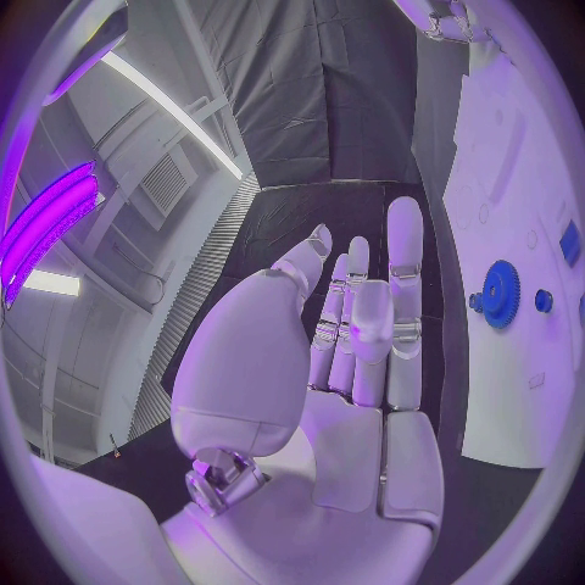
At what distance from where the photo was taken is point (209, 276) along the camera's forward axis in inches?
46.21

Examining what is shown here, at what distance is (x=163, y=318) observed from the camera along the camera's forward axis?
1.210 m

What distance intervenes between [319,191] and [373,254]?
57.6cm

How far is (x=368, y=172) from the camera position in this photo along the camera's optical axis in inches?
39.16

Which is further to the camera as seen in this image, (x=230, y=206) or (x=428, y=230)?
(x=230, y=206)

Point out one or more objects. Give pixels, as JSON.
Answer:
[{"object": "board", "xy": [506, 402]}]

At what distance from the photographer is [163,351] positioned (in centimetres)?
103.5

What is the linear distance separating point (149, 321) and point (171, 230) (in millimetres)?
758

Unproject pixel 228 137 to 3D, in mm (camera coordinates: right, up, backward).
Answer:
(-1002, 1889, -1949)

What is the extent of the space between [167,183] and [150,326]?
3.799 ft

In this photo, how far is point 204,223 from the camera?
1.588 m

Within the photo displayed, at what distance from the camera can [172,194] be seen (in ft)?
4.432

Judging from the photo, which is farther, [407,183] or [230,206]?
[230,206]

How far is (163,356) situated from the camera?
101.5 centimetres

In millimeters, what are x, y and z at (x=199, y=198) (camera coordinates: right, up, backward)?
(-1107, 889, -1605)

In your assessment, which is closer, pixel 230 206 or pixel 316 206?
pixel 316 206

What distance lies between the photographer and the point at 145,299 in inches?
45.93

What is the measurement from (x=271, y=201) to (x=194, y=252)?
903 millimetres
